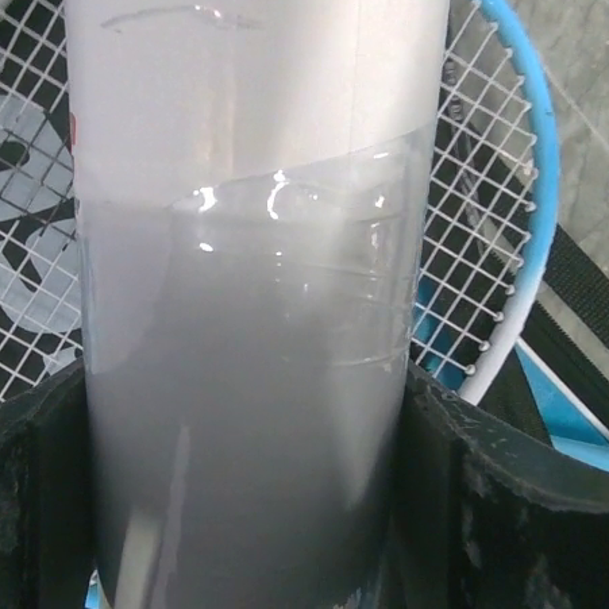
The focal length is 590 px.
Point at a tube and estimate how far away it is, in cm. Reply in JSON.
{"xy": [255, 65], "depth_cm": 7.9}
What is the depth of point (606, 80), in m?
0.220
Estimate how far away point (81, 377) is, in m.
0.115
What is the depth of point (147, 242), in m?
0.086
